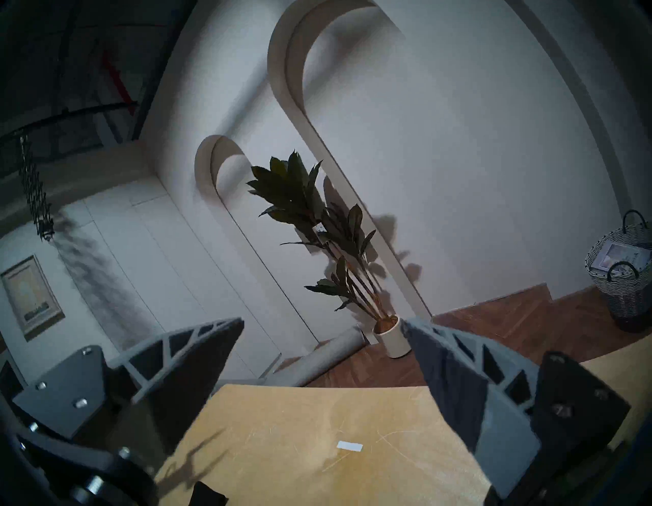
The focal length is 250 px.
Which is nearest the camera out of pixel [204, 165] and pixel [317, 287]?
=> pixel [317, 287]
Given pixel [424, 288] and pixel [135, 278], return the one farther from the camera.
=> pixel [135, 278]
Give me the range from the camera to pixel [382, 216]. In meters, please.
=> approximately 1.69m
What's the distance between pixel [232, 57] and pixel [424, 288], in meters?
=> approximately 2.12m
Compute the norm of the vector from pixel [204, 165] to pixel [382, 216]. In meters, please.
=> approximately 1.75m
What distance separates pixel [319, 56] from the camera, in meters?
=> approximately 1.44m
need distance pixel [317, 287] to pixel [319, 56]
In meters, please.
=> approximately 1.49m
